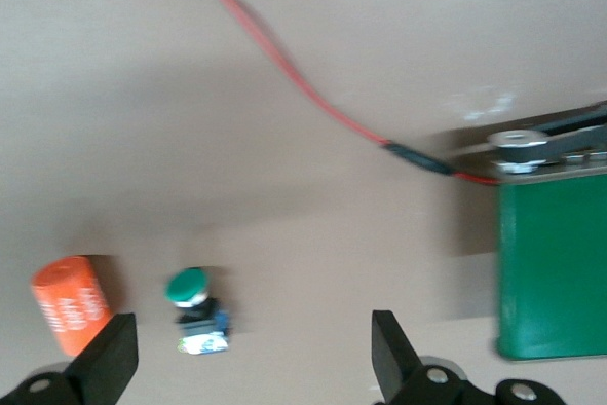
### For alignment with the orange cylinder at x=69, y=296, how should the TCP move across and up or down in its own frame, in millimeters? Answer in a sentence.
The alignment correction needed for the orange cylinder at x=69, y=296 in the gripper frame is 174 millimeters to the left and 63 millimeters down.

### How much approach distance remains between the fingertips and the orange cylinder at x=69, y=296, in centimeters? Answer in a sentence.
Moving straight along its axis, the tool tip reaches the level of the orange cylinder at x=69, y=296 after 17.3 centimeters.

